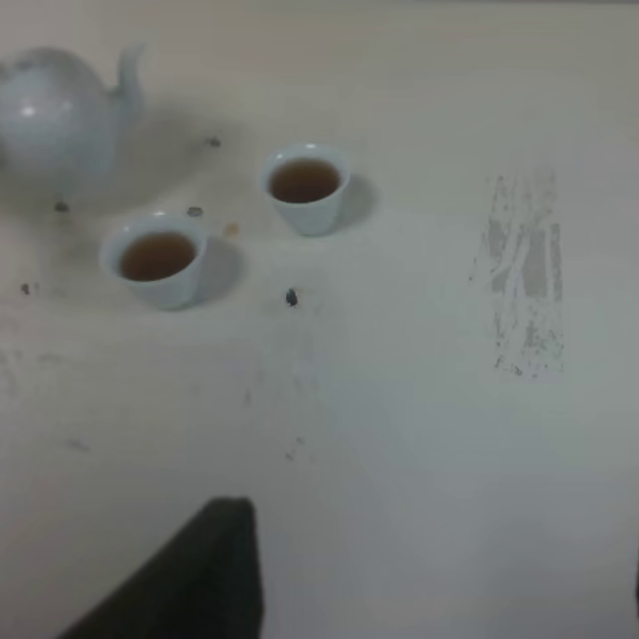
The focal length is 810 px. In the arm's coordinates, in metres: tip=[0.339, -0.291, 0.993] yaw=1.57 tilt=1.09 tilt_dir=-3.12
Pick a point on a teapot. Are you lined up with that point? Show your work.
Teapot: pixel (55, 115)
Spot straight below the gripper: below the picture
Offset right in the picture ≈ -0.184 m
Offset up in the picture ≈ 0.303 m
Picture right, in the arm's axes = (cos(yaw), sin(yaw)) = (cos(1.57), sin(1.57)) = (0.001, 1.000)
Picture up, in the arm's axes = (-sin(yaw), cos(yaw)) = (-1.000, 0.001)
Move = offset right × picture right + offset up × picture up = -0.184 × (0.001, 1.000) + 0.303 × (-1.000, 0.001) = (-0.303, -0.184) m
Goal = tip + move = (0.339, -0.291) + (-0.303, -0.184) = (0.036, -0.475) m
Length of the move = √((-0.303)² + (-0.184)²) = 0.354 m
Lined up (within 0.02 m)? 0.354 ≥ 0.02, so no
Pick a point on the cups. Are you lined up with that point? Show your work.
Cups: pixel (155, 258)
Spot straight below the gripper: below the picture
Offset right in the picture ≈ -0.150 m
Offset up in the picture ≈ 0.280 m
Picture right, in the arm's axes = (cos(yaw), sin(yaw)) = (cos(1.57), sin(1.57)) = (0.001, 1.000)
Picture up, in the arm's axes = (-sin(yaw), cos(yaw)) = (-1.000, 0.001)
Move = offset right × picture right + offset up × picture up = -0.150 × (0.001, 1.000) + 0.280 × (-1.000, 0.001) = (-0.280, -0.150) m
Goal = tip + move = (0.339, -0.291) + (-0.280, -0.150) = (0.059, -0.441) m
Length of the move = √((-0.280)² + (-0.150)²) = 0.318 m
Lined up (within 0.02 m)? 0.318 ≥ 0.02, so no
